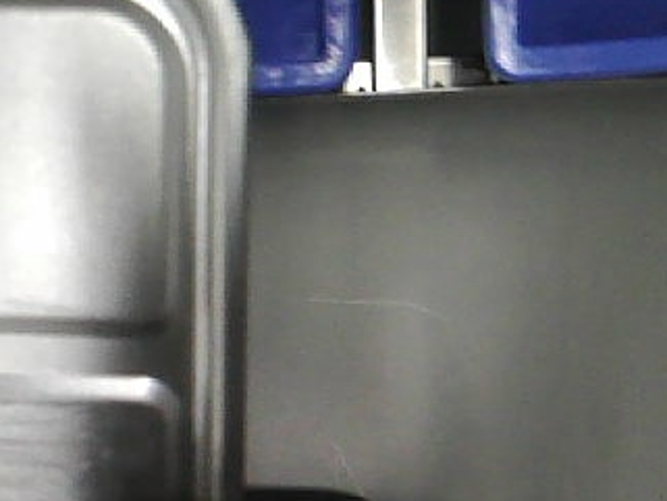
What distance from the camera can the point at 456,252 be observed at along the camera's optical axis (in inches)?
38.03

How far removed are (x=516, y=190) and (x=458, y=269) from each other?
90 mm

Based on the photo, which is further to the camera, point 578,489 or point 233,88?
point 578,489

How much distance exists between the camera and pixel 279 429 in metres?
1.092

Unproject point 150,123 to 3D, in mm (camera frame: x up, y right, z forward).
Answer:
(16, -23, 128)

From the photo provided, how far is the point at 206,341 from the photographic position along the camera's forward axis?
0.423ft

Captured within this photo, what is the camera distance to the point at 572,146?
38.47 inches

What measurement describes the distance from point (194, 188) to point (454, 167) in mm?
861

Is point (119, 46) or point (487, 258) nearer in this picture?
point (119, 46)

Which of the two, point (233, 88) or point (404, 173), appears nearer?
point (233, 88)

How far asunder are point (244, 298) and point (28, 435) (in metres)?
0.034

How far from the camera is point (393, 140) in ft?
3.260

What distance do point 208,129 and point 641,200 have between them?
0.896m

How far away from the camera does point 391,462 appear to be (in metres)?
0.994

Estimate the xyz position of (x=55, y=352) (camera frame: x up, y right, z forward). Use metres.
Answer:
(-0.013, -0.036, 0.130)

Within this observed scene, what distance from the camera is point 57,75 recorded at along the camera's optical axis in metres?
0.126

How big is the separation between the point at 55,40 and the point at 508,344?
86.5 centimetres

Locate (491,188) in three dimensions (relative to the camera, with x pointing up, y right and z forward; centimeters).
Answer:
(5.7, 14.3, 97.4)

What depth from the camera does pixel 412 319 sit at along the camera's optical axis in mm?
964

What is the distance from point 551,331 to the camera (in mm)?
966

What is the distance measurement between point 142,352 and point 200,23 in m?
0.042
